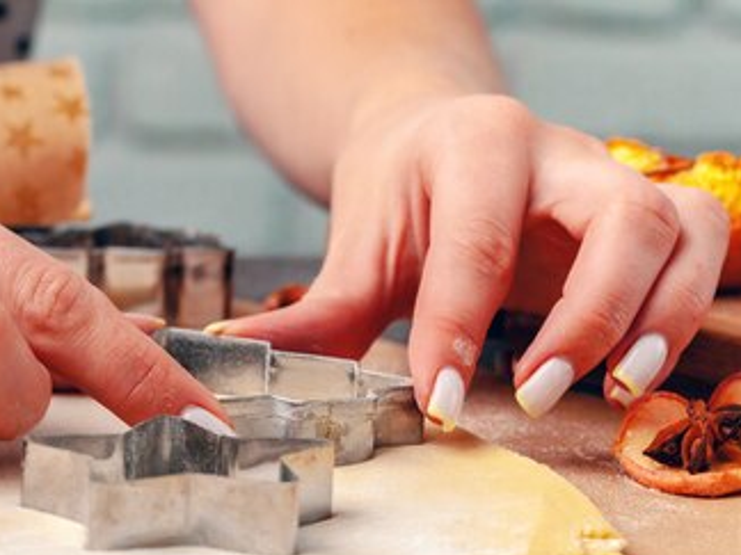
Input: distance from the metal cookie cutter at (181, 487) to the star anise at (703, 437)?
Output: Best guess: 158 mm.
Input: How long is the metal cookie cutter at (181, 487) please?
Output: around 69 mm
